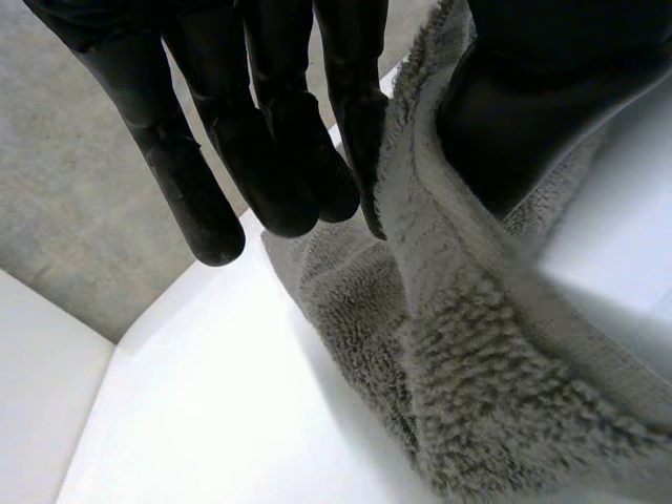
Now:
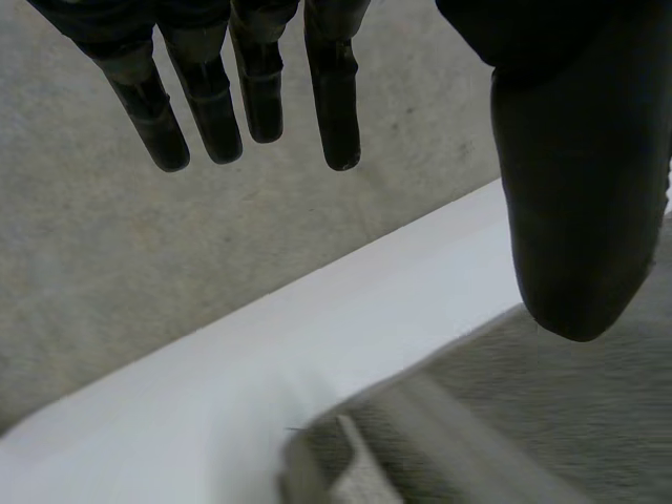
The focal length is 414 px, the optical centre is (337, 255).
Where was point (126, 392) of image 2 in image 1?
[196, 281]
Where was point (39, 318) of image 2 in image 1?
[102, 244]
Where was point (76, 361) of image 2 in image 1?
[148, 272]
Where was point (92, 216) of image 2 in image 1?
[105, 137]
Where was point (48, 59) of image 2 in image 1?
out of view
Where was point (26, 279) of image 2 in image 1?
[76, 213]
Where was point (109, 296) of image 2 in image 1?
[152, 208]
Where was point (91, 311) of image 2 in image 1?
[142, 225]
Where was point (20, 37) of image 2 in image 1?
out of view
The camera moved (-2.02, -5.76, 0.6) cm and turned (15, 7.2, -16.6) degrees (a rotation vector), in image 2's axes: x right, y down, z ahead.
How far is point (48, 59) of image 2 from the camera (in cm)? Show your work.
Match in image 1: out of view, so can't triangulate
Estimated depth ≈ 48.2 cm
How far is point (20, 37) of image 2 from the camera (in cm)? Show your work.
Match in image 1: out of view, so can't triangulate
Estimated depth ≈ 47.0 cm
